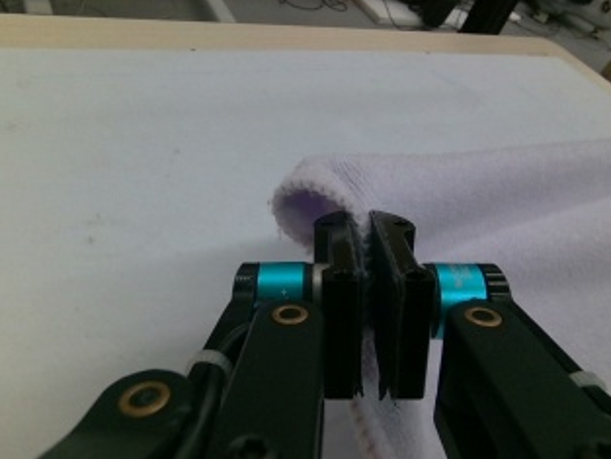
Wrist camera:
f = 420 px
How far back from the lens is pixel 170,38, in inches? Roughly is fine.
Estimated at 11 inches.
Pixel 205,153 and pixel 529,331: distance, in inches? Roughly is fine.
roughly 7 inches
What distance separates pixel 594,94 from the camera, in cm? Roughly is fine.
About 43 centimetres from the camera.
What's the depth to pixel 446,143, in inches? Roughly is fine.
Depth: 11 inches.
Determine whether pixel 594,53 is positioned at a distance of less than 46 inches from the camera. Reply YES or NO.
NO
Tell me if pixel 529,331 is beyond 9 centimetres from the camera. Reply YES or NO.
NO
